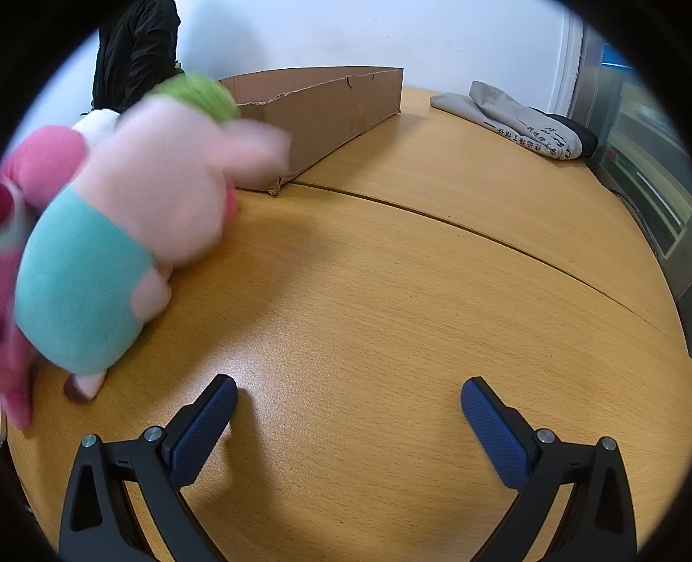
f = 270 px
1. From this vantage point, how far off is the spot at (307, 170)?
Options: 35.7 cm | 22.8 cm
22.8 cm
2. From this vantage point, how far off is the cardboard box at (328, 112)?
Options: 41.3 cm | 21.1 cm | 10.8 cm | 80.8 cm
21.1 cm
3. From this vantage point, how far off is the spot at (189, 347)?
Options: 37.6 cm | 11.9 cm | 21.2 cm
11.9 cm
